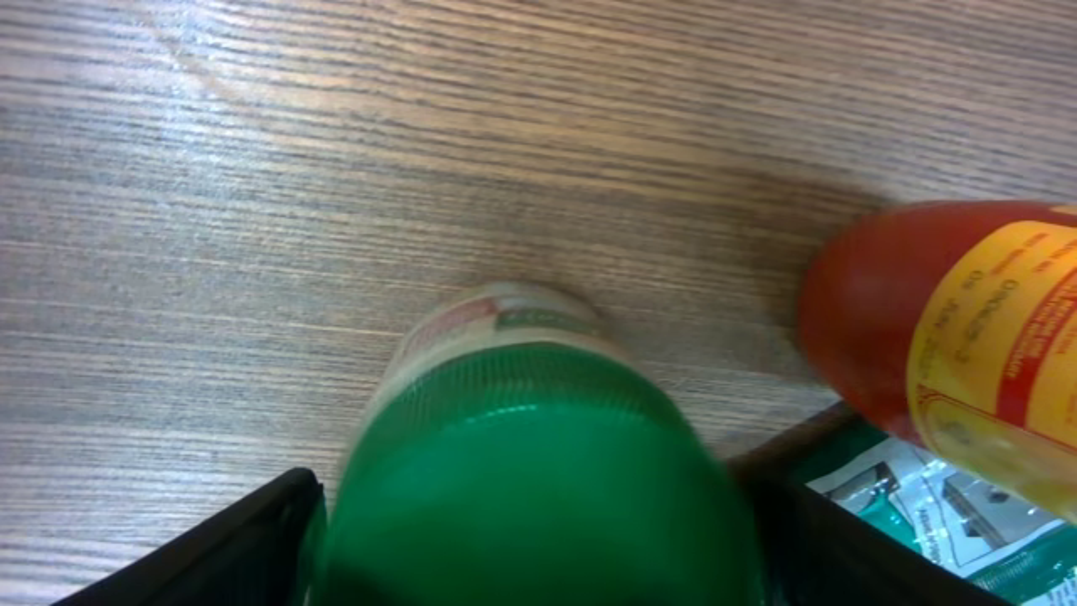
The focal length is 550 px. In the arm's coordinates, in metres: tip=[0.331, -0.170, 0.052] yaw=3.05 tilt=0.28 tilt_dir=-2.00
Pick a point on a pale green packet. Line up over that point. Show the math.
Pale green packet: pixel (970, 527)
Where the gripper would land: (534, 497)
Offset right in the image ≈ 0.135 m
Offset up in the image ≈ -0.043 m
Image right, in the arm's axes = (cos(yaw), sin(yaw)) = (cos(3.05), sin(3.05)) = (-0.996, 0.091)
Image up, in the arm's axes = (-sin(yaw), cos(yaw)) = (-0.091, -0.996)
Move = offset right × image right + offset up × image up = 0.135 × (-0.996, 0.091) + (-0.043) × (-0.091, -0.996) = (-0.131, 0.055) m
Target = tip + move = (0.331, -0.170) + (-0.131, 0.055) = (0.200, -0.115) m
Length of the move = √((-0.131)² + 0.055²) = 0.142 m
Lined up already (within 0.02 m)? 0.142 ≥ 0.02, so no
